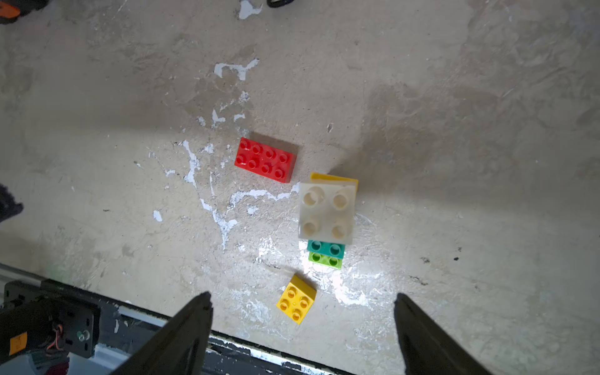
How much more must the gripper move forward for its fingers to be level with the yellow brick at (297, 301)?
0.089 meters.
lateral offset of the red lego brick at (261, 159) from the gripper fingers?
0.043 meters to the left.
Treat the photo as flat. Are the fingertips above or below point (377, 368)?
Above.
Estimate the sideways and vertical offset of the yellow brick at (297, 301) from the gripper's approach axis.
0.003 meters to the left, 0.117 meters down.
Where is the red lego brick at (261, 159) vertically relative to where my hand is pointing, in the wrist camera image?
0.008 meters up.
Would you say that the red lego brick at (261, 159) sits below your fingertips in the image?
No.
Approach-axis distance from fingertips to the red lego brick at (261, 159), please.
0.159 meters.
